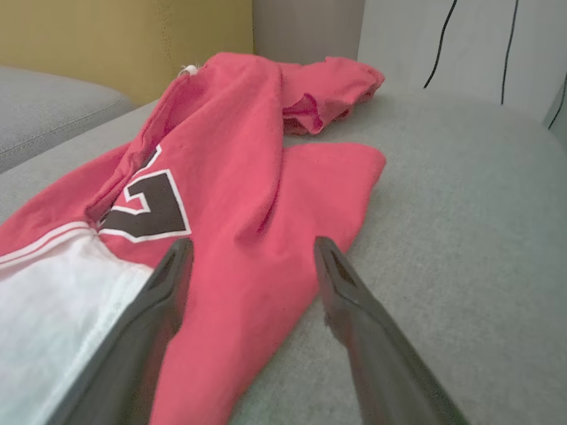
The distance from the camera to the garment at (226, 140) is 0.21 meters.
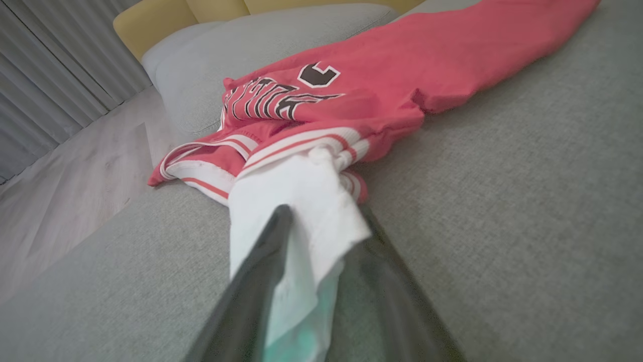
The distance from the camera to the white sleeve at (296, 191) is 0.11 meters.
